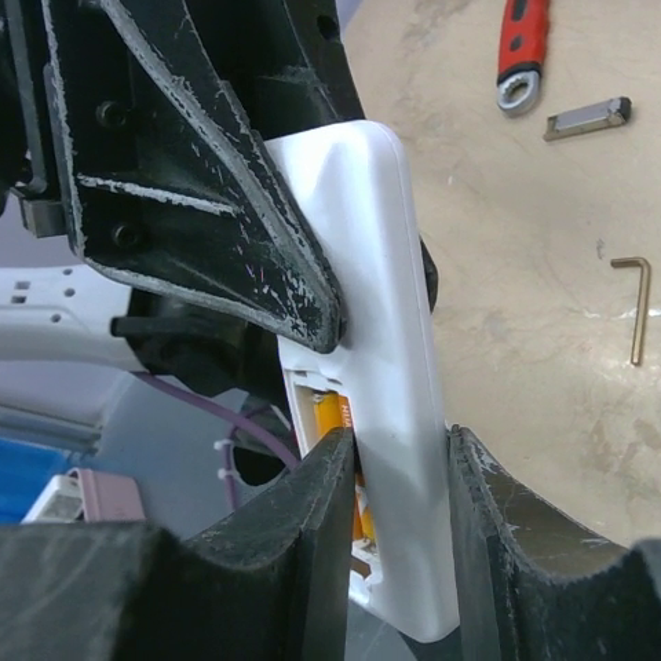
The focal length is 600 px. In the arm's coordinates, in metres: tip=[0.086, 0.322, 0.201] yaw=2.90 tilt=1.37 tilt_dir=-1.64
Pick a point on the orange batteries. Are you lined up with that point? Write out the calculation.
Orange batteries: at (332, 413)
Spot straight below the gripper: (404, 444)
Offset right in the picture ≈ -0.011 m
Offset up in the picture ≈ 0.007 m
Picture right, in the arm's axes = (cos(yaw), sin(yaw)) = (cos(2.90), sin(2.90)) = (-0.971, 0.239)
Picture up, in the arm's axes = (-sin(yaw), cos(yaw)) = (-0.239, -0.971)
Move = offset right · picture right + offset up · picture up = -0.011 · (-0.971, 0.239) + 0.007 · (-0.239, -0.971) = (0.009, -0.009) m
Goal = tip + move = (0.086, 0.322) + (0.009, -0.009) = (0.095, 0.313) m
Distance to move = √(0.009² + (-0.009)²) = 0.013 m
Lined up (within 0.02 m)? 0.013 < 0.02, so yes
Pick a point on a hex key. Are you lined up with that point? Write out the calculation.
Hex key: at (642, 311)
Spot straight below the gripper: (404, 444)
Offset right in the picture ≈ 0.011 m
Offset up in the picture ≈ 0.114 m
Picture right, in the arm's axes = (cos(yaw), sin(yaw)) = (cos(2.90), sin(2.90)) = (-0.971, 0.239)
Picture up, in the arm's axes = (-sin(yaw), cos(yaw)) = (-0.239, -0.971)
Move = offset right · picture right + offset up · picture up = 0.011 · (-0.971, 0.239) + 0.114 · (-0.239, -0.971) = (-0.038, -0.108) m
Goal = tip + move = (0.086, 0.322) + (-0.038, -0.108) = (0.048, 0.214) m
Distance to move = √((-0.038)² + (-0.108)²) = 0.114 m
Lined up (within 0.02 m)? 0.114 ≥ 0.02, so no
